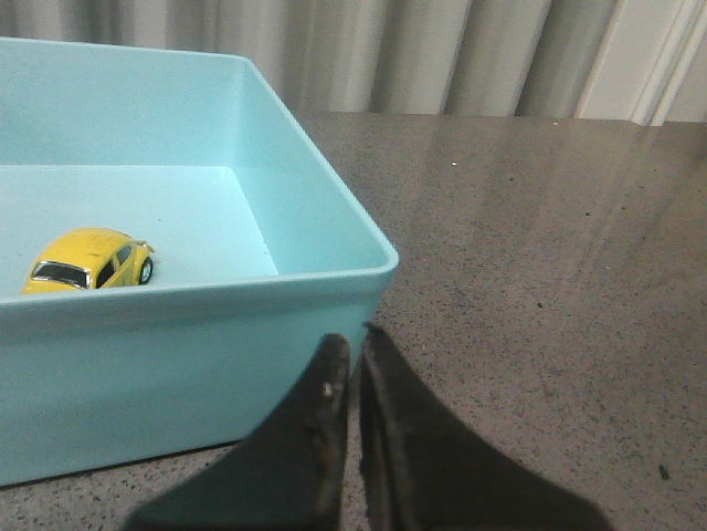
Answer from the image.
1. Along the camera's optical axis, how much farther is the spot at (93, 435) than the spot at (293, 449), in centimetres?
14.9
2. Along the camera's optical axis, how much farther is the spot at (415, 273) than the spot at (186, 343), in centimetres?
21.2
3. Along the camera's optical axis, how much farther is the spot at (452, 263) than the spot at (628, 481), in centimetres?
15.2
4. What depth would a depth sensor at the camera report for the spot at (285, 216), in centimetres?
35.8
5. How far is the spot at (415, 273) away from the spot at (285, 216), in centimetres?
11.7
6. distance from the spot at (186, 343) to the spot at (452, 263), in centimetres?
27.6
